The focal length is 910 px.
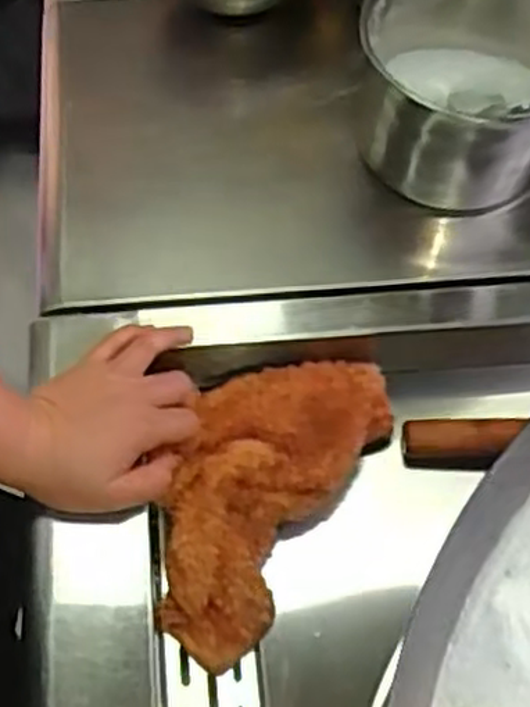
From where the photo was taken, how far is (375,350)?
0.611 meters

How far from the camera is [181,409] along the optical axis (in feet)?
1.798

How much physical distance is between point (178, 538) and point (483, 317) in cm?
24.0

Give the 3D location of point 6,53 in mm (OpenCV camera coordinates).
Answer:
(-389, -449, 1333)

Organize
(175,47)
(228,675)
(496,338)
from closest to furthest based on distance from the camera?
(228,675) < (496,338) < (175,47)

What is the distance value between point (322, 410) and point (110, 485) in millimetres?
148

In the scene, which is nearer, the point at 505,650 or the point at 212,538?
the point at 505,650

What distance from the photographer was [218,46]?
0.729m

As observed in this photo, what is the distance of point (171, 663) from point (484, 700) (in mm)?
244

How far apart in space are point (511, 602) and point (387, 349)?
261mm

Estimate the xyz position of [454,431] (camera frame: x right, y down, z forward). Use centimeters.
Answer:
(11.8, 5.0, 59.2)

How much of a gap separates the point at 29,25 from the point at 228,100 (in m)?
0.627

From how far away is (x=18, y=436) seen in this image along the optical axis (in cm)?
48.3

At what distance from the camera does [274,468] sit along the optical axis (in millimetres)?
567

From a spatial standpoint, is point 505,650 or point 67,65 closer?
point 505,650

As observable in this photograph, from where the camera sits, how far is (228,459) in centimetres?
55.2

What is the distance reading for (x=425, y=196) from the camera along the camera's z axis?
62.8 cm

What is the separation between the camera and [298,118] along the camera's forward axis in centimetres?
74.6

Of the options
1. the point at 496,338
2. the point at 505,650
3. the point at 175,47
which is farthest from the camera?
the point at 175,47

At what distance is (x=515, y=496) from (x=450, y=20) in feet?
1.310

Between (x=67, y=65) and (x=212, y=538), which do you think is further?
(x=67, y=65)

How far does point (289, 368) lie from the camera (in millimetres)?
590

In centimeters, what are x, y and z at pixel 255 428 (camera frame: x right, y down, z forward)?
(-0.7, 4.7, 56.9)
